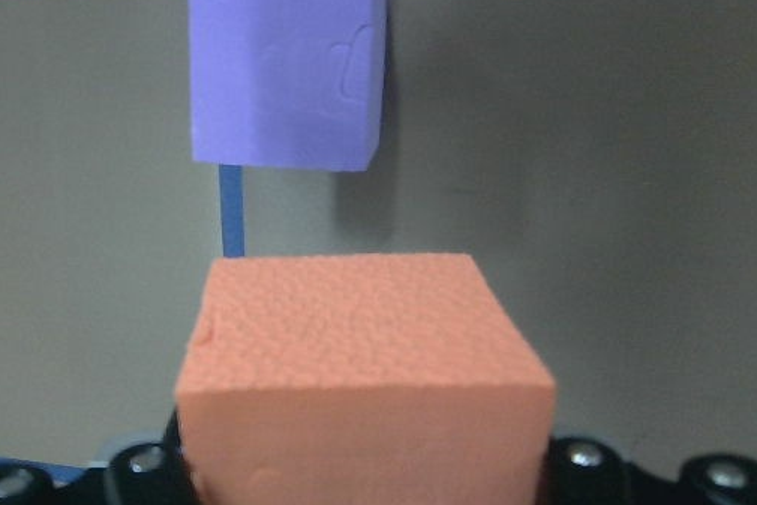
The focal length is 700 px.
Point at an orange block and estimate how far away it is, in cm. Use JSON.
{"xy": [365, 400], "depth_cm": 10.9}
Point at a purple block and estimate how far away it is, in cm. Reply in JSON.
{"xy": [285, 44], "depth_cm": 21.6}
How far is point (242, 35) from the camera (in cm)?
21.8
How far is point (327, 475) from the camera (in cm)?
11.2
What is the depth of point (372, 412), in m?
0.11
